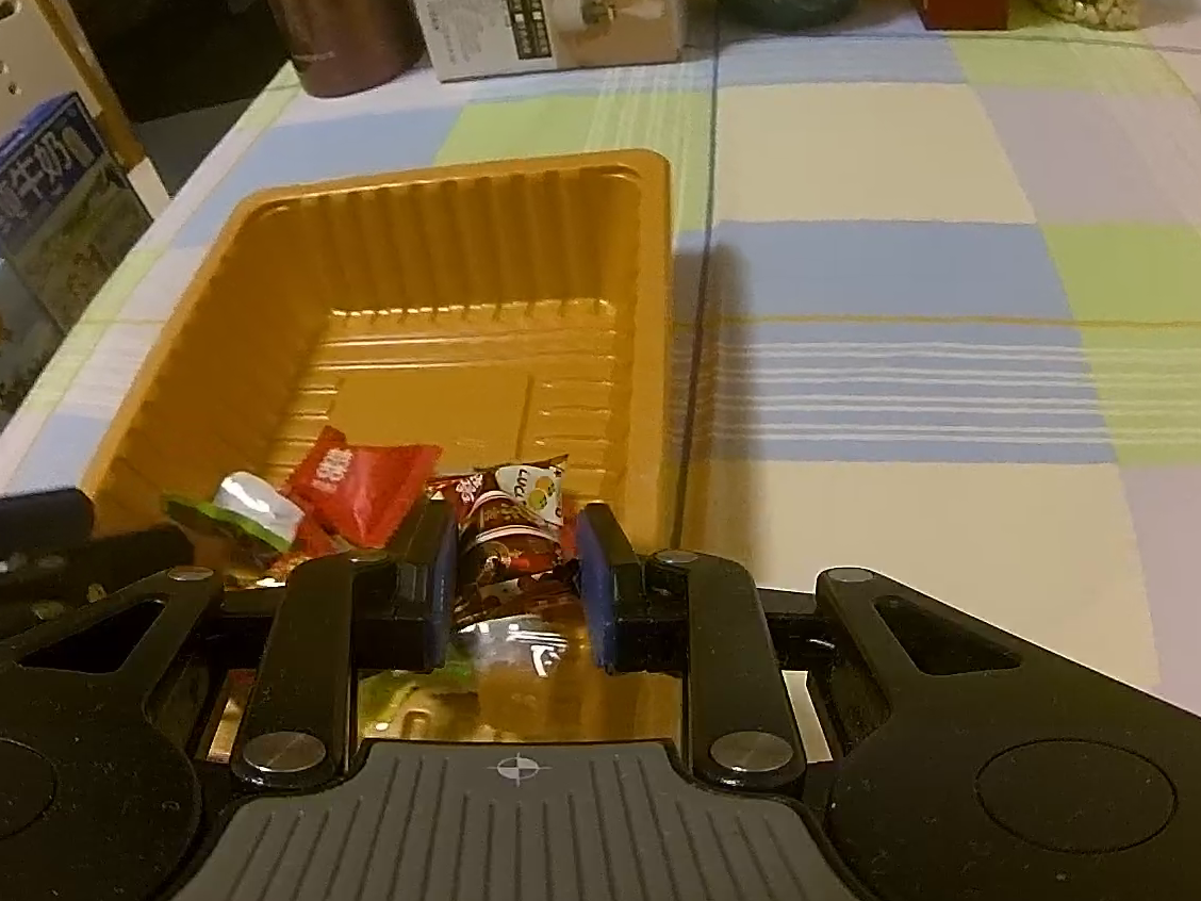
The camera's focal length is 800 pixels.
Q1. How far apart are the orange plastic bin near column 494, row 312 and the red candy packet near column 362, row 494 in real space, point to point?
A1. 12.9 centimeters

